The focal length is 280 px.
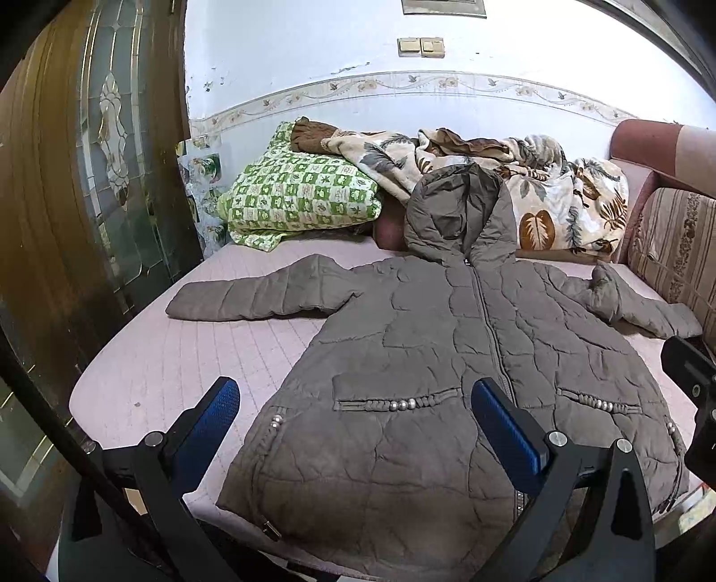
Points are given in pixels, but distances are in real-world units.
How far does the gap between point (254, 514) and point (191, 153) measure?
116.0cm

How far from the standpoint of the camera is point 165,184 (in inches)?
34.83

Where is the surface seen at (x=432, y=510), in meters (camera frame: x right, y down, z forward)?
(0.062, 0.172, 0.169)

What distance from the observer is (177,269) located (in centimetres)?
102.6

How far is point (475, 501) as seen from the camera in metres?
0.17

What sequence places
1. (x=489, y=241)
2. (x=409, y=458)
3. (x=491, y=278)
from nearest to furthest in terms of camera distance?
(x=409, y=458), (x=491, y=278), (x=489, y=241)

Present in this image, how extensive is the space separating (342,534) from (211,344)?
37.1 centimetres

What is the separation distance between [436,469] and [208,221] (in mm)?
1135

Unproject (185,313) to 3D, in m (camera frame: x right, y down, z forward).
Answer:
(-0.357, 0.031, 0.494)

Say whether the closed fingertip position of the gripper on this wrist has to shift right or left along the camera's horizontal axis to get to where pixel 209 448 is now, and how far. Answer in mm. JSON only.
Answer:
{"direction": "left", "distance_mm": 50}

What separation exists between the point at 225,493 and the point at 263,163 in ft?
2.97

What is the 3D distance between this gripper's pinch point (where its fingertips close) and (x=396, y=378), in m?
0.19

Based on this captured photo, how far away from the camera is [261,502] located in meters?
0.18

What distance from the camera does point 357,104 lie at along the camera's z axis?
849mm

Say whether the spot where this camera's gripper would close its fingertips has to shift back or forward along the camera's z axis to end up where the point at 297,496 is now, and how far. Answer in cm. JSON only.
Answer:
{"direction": "forward", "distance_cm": 5.3}

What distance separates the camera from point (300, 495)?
18.5 cm

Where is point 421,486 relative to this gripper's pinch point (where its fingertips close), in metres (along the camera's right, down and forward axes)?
(0.055, 0.124, 0.058)

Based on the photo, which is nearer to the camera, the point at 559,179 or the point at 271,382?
the point at 271,382

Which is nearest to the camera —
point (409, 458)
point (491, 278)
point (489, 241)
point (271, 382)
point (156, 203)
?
point (409, 458)

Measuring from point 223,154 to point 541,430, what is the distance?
1.30m

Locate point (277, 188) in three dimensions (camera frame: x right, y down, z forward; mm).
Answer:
(-226, -314, 721)

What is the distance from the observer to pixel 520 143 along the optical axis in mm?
682

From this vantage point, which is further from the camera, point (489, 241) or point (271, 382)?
point (489, 241)

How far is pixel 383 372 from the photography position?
1.024 feet

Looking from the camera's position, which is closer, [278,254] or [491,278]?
[491,278]

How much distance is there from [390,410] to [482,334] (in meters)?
0.19

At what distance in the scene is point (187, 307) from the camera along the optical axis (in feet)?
1.66
